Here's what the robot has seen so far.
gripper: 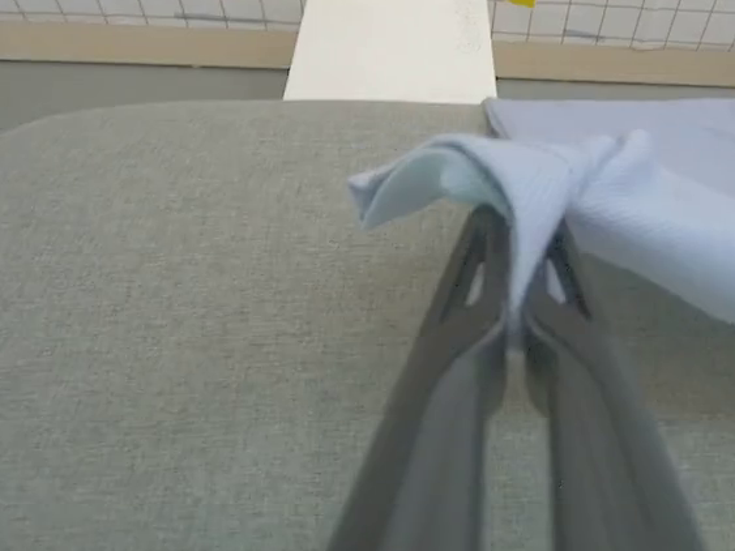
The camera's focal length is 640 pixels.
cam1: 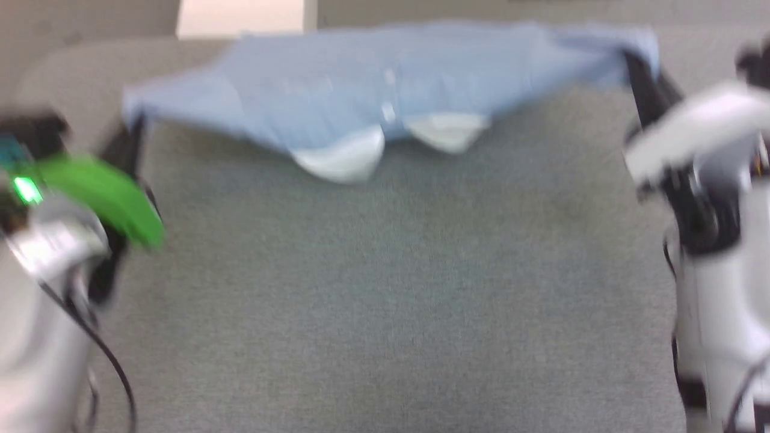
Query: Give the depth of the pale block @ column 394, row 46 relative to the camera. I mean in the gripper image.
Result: 27.0 inches
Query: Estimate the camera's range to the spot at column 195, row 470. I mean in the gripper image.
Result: 8.9 inches
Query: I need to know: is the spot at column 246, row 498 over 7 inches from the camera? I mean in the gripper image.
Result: Yes
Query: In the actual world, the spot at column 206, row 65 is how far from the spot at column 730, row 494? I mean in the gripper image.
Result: 32.8 inches
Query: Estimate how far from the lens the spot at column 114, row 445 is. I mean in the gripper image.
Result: 9.3 inches
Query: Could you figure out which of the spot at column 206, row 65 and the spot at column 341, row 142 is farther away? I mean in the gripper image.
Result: The spot at column 206, row 65
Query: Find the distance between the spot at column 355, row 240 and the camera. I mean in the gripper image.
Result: 10.7 inches
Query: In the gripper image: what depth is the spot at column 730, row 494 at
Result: 7.9 inches
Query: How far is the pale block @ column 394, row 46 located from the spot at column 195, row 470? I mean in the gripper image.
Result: 22.1 inches
